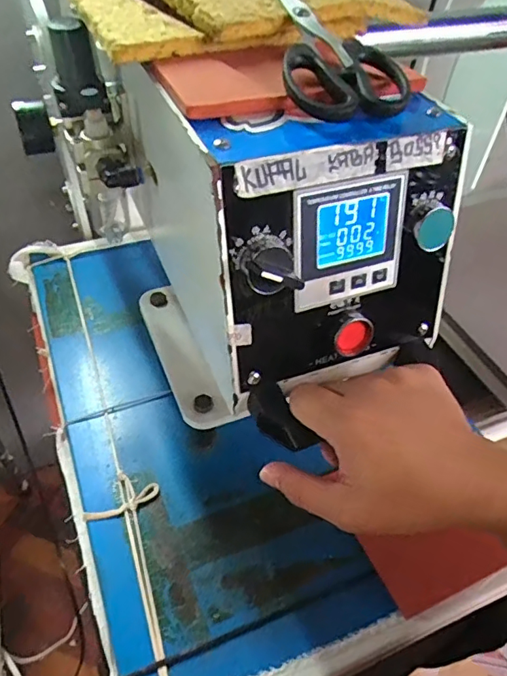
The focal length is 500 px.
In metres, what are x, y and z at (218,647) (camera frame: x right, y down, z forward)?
(-0.027, 0.240, 0.382)

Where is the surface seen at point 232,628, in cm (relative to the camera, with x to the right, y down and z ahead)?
(-1.7, 23.0, 39.1)

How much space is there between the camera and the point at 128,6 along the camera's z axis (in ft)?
1.15

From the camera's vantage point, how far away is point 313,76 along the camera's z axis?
0.970 ft

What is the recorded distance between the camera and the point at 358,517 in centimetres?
28.3

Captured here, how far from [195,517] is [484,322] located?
0.70 metres

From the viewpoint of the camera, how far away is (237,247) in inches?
10.73

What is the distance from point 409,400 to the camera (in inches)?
11.23

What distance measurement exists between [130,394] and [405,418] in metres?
0.35

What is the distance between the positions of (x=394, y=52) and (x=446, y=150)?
52.7 centimetres

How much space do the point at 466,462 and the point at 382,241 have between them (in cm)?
13.5

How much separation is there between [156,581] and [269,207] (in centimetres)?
32.2

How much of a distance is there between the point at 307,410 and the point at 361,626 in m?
0.22

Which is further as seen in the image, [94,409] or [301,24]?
[94,409]

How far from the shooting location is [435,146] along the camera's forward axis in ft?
0.95

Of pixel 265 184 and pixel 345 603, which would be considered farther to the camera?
pixel 345 603

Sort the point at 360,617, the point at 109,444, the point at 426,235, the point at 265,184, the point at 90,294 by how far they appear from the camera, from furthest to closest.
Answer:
the point at 90,294 → the point at 109,444 → the point at 360,617 → the point at 426,235 → the point at 265,184

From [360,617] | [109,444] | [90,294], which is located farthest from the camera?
[90,294]

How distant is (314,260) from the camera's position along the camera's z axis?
0.962 ft

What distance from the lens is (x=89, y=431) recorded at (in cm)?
51.4

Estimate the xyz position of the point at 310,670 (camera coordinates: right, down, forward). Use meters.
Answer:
(0.043, 0.254, 0.376)

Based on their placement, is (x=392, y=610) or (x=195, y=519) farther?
(x=195, y=519)

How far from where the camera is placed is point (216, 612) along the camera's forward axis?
40.0 cm
